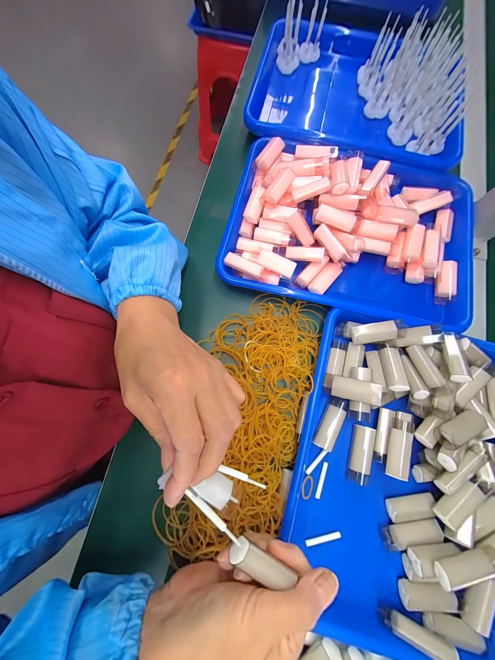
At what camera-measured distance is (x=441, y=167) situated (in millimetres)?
351

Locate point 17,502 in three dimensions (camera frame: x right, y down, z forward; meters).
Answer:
(-0.160, 0.120, 0.167)

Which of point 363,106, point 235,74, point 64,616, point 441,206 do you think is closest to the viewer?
point 64,616

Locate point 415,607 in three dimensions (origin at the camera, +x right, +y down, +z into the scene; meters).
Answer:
(0.166, 0.273, 0.236)

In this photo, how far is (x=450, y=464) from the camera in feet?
0.799

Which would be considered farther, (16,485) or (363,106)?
(363,106)

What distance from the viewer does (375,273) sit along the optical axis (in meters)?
0.349

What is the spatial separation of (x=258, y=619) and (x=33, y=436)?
0.641ft

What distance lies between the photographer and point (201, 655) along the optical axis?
0.150 m

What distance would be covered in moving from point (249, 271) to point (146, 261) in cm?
12.8

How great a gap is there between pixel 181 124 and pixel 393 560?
1.756 meters

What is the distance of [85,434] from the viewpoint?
0.689 ft

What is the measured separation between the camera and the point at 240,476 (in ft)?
0.631

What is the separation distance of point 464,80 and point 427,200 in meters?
0.163

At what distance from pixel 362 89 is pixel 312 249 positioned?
0.328m

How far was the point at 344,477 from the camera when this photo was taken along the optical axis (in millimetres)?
277

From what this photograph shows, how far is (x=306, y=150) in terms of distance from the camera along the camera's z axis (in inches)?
13.52

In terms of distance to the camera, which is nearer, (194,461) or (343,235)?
(194,461)

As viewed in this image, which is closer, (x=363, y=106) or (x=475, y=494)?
(x=475, y=494)

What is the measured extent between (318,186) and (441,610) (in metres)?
0.486

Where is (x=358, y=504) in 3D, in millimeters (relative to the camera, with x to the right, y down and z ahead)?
(125, 196, 270)

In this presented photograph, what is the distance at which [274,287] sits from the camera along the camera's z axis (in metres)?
0.306

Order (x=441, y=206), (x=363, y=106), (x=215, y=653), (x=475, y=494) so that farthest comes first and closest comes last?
1. (x=363, y=106)
2. (x=441, y=206)
3. (x=475, y=494)
4. (x=215, y=653)
